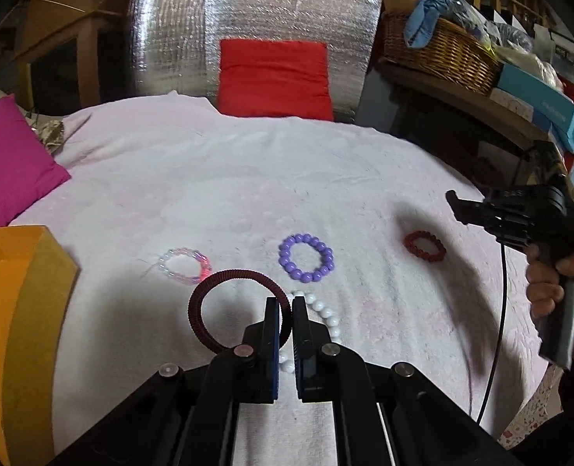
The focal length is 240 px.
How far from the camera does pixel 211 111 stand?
0.54 meters

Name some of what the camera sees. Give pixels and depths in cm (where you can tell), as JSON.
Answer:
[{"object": "pink blanket", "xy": [204, 178], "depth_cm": 31.8}, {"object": "dark red ring", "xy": [239, 310]}, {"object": "purple bracelet", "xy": [306, 257]}]

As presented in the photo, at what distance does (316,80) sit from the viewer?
0.72 meters

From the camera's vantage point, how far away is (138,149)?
415 mm

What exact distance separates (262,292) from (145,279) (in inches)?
4.38

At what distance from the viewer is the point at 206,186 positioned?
30.3cm

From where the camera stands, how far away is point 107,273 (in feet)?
0.60

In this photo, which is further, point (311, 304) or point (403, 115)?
point (403, 115)

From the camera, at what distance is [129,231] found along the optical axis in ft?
0.76

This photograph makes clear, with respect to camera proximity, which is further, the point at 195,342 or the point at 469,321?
the point at 469,321

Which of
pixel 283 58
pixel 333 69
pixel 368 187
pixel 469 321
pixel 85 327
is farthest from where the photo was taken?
pixel 333 69

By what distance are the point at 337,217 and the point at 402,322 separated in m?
0.14

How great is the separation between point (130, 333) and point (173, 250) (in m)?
0.10

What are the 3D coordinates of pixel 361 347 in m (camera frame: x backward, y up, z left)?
(-0.169, -0.090, -0.060)

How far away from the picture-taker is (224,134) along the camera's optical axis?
46.9cm

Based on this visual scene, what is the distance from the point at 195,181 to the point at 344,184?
216mm

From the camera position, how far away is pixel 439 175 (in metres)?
0.47

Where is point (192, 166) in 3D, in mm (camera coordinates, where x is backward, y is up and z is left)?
(-345, 105, 148)
